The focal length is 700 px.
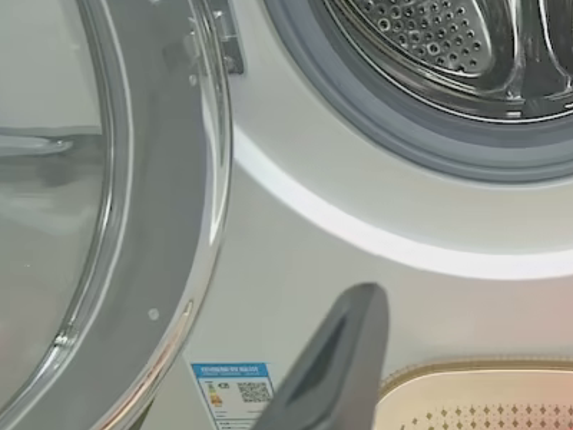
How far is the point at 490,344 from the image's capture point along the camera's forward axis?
57.0cm

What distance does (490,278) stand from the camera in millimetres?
541

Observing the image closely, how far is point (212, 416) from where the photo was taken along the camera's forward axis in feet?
2.198

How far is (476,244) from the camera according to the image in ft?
1.750

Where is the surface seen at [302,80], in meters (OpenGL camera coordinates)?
(0.013, 0.094, -0.517)

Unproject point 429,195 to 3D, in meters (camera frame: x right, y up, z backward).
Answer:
(0.106, 0.014, -0.532)

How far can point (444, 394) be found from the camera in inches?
22.97

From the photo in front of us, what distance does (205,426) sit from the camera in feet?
2.249

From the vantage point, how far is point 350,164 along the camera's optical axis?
535mm

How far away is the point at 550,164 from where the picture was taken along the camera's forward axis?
49.4 centimetres

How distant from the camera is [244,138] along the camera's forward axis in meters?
0.534

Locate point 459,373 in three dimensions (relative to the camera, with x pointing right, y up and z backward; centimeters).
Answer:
(14.0, -13.3, -57.4)
